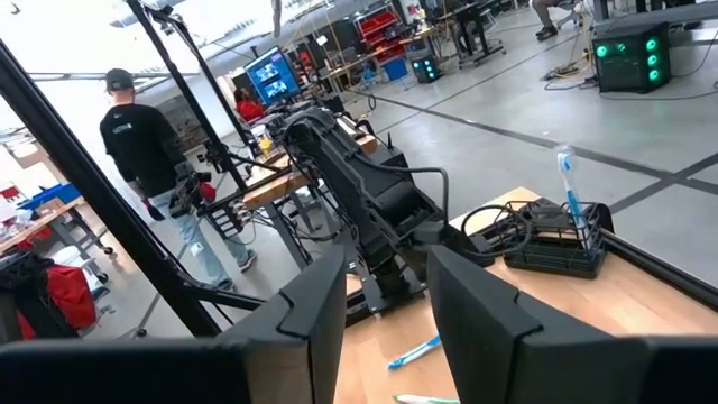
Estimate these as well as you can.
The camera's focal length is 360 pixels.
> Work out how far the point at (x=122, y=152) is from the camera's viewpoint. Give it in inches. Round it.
93
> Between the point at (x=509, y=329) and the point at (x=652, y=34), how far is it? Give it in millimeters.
3701
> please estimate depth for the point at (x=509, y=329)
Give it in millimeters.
62
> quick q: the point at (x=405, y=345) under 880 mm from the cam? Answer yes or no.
yes
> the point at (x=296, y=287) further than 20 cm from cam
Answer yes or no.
no
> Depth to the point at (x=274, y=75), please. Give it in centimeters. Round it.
312
